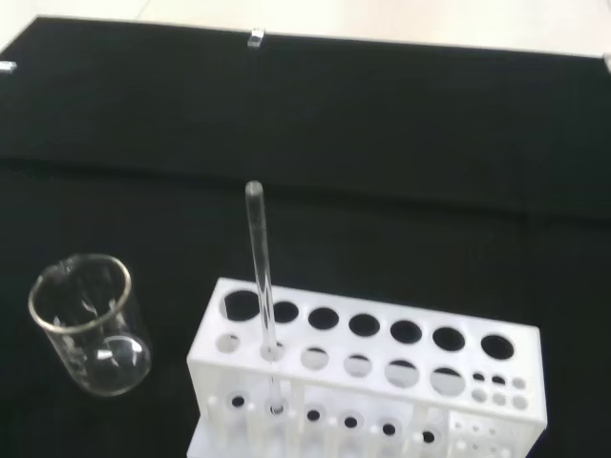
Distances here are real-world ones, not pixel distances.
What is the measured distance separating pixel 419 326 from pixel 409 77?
0.47m

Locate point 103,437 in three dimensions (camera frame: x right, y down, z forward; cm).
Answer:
(-15.1, 15.3, 43.4)

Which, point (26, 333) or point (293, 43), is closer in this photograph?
point (26, 333)

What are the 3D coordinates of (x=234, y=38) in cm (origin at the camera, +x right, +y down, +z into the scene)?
(-10.7, -27.7, 84.8)

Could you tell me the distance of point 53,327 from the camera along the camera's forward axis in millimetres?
386

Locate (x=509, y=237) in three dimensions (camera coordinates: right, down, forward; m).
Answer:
(0.198, 0.007, 0.578)

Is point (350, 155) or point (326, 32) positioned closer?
point (350, 155)

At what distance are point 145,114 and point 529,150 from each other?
456 millimetres

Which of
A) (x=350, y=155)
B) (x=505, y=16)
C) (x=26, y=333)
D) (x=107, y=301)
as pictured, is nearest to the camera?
(x=107, y=301)

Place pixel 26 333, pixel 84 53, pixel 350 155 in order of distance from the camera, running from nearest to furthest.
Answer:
pixel 26 333 → pixel 350 155 → pixel 84 53

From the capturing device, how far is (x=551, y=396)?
0.46 metres

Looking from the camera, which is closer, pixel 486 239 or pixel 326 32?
pixel 486 239

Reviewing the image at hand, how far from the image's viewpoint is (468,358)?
38.3 cm

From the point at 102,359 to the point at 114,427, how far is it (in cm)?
5.5

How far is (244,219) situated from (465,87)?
0.36 meters

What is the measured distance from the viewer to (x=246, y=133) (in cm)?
69.3

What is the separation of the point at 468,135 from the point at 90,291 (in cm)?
46.0

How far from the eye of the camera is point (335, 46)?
32.84 inches

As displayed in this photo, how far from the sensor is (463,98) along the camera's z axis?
74.4cm

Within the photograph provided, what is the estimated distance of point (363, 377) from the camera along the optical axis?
0.38 metres

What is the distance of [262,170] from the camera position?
2.116 feet

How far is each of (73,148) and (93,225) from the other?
0.438ft

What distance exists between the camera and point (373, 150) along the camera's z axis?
671 mm
